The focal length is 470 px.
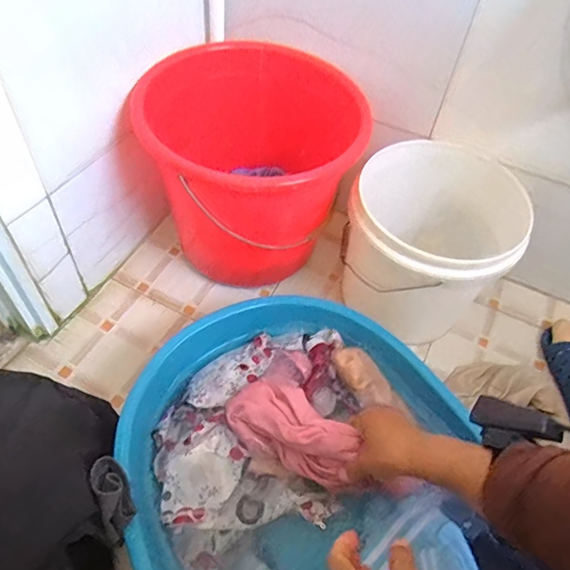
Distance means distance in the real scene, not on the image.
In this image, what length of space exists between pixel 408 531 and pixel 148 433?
12.92 inches

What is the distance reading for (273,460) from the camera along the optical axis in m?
0.582

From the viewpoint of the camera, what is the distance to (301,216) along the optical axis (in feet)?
2.364

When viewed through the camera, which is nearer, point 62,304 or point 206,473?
point 206,473

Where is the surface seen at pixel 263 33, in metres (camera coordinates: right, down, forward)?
(-0.036, -0.428, 0.794)

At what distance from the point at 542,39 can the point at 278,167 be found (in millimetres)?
479

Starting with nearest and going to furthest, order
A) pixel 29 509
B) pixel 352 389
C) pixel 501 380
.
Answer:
pixel 29 509 → pixel 352 389 → pixel 501 380

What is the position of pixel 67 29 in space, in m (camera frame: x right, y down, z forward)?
(-0.369, -0.433, 0.793)

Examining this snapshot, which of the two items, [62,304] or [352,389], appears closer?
[352,389]

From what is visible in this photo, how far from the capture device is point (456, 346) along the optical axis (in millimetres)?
831

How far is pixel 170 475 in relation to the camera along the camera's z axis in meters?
0.556

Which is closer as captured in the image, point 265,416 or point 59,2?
point 265,416

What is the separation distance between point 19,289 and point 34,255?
5.7 cm

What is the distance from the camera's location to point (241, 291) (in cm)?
85.4

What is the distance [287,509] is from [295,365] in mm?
192

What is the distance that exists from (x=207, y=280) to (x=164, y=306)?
9.1 cm

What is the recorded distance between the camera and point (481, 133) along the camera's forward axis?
74.4 centimetres

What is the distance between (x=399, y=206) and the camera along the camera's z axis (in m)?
0.797

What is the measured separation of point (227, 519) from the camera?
1.761ft

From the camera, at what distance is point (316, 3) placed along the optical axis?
29.14 inches

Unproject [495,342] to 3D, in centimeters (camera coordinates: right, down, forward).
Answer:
(37.7, 10.2, 83.6)

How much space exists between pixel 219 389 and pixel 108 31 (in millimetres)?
641

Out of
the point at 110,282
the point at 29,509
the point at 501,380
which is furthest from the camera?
the point at 110,282
